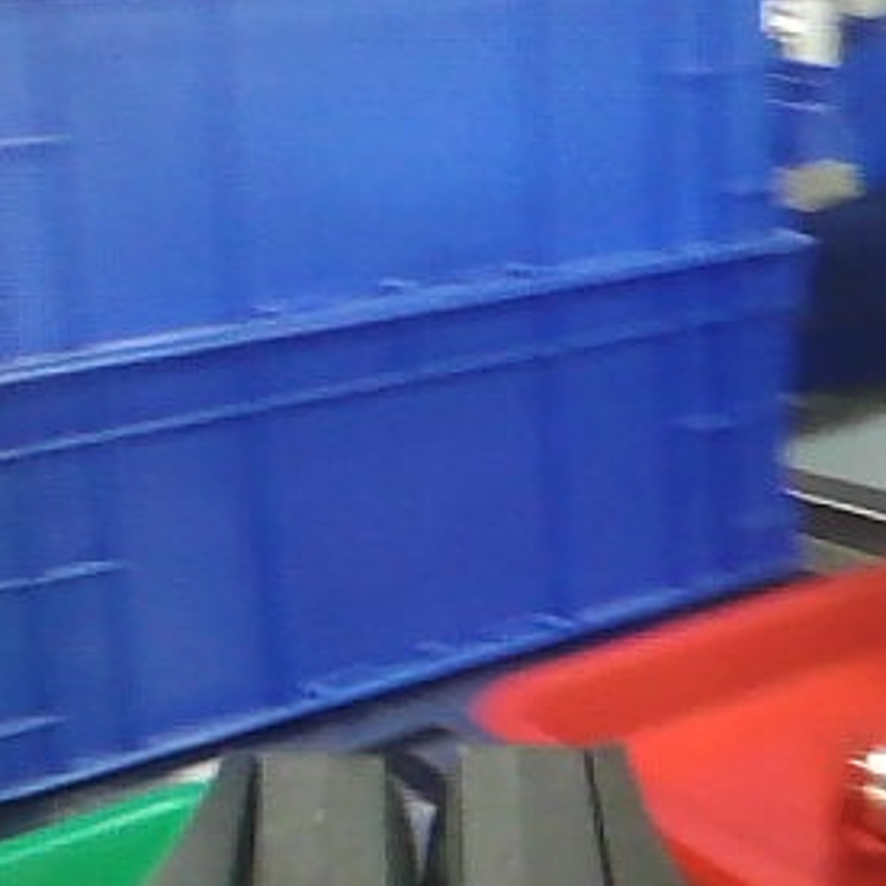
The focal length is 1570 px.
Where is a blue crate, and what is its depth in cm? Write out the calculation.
Pixel: (187, 540)
Edge pixels: (319, 314), (387, 687)
Span in the image = sqrt((387 - 319)^2 + (687 - 314)^2) = 379 px
Physical span ≈ 16.2 cm
Distance = focal length * physical span / span in the image = 1570 * 16.2 / 379 = 67.1 cm
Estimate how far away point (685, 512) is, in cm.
72.7
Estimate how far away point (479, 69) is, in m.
0.642
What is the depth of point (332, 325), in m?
0.621
